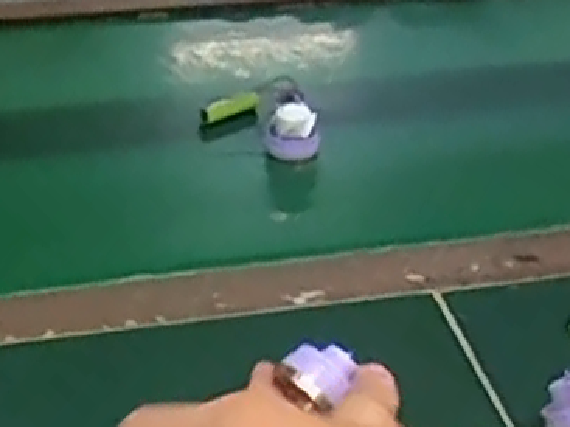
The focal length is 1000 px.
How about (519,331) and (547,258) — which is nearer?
(519,331)

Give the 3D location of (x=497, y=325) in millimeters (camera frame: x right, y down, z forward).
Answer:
(123, 65, 584)

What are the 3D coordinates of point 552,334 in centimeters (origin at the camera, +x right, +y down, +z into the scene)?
(15.3, 7.0, 58.4)

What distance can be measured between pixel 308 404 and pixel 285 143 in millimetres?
309

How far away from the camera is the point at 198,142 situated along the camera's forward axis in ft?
2.502

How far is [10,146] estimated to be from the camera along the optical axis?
742 millimetres

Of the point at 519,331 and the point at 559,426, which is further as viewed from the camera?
the point at 519,331

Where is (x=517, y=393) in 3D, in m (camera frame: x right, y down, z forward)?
(0.123, 0.095, 0.535)

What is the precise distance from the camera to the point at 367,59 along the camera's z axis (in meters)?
0.954

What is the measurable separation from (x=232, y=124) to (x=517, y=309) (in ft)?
0.921

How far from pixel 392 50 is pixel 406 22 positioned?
0.029 metres

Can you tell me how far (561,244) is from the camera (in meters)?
0.660

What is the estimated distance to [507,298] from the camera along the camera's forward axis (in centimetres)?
61.2

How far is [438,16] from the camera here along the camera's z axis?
37.48 inches

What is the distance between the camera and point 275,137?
2.410 ft

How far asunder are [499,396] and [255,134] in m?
0.310

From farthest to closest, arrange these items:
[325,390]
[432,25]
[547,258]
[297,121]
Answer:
[432,25] → [297,121] → [547,258] → [325,390]

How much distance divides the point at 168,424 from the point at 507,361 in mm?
273

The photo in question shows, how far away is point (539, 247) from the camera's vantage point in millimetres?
654

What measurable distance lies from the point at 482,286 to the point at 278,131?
198 millimetres

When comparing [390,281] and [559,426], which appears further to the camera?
[390,281]

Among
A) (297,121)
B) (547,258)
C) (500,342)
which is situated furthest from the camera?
(297,121)

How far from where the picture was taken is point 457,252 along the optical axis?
0.644 m
